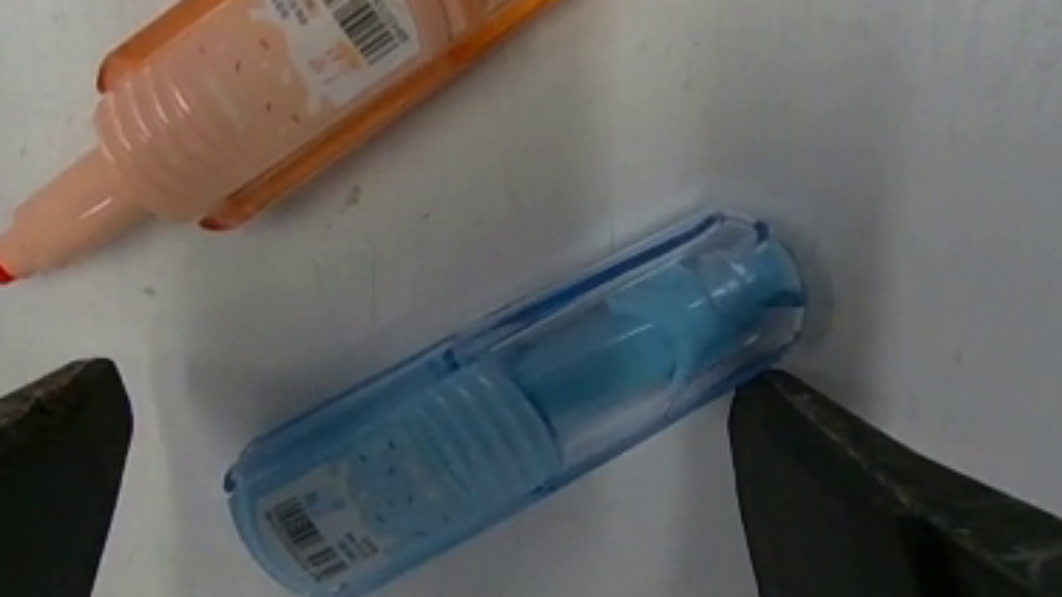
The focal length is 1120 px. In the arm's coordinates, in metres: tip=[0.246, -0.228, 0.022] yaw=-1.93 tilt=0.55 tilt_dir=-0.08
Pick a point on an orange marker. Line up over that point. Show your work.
Orange marker: pixel (345, 18)
Going straight down, the gripper lands at: (424, 394)
Gap right in the picture ≈ -0.007 m
Gap up in the picture ≈ 0.051 m
Picture right, in the arm's axes = (cos(yaw), sin(yaw)) = (cos(-1.93), sin(-1.93)) = (-0.352, -0.936)
Picture up, in the arm's axes = (-sin(yaw), cos(yaw)) = (0.936, -0.352)
Move = gap right × picture right + gap up × picture up = -0.007 × (-0.352, -0.936) + 0.051 × (0.936, -0.352) = (0.050, -0.011) m
Goal = tip + move = (0.246, -0.228) + (0.050, -0.011) = (0.296, -0.239) m
Length of the move = √(0.050² + (-0.011)²) = 0.051 m
Lined up before moving (within 0.02 m)? 0.051 ≥ 0.02, so no
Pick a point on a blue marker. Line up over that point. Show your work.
Blue marker: pixel (424, 456)
Going straight down, the gripper lands at: (424, 394)
Gap right in the picture ≈ 0.000 m
Gap up in the picture ≈ -0.006 m
Picture right, in the arm's axes = (cos(yaw), sin(yaw)) = (cos(-1.93), sin(-1.93)) = (-0.352, -0.936)
Picture up, in the arm's axes = (-sin(yaw), cos(yaw)) = (0.936, -0.352)
Move = gap right × picture right + gap up × picture up = 0.000 × (-0.352, -0.936) + (-0.006) × (0.936, -0.352) = (-0.006, 0.002) m
Goal = tip + move = (0.246, -0.228) + (-0.006, 0.002) = (0.240, -0.226) m
Length of the move = √((-0.006)² + 0.002²) = 0.006 m
Lined up before moving (within 0.02 m)? 0.006 < 0.02, so yes
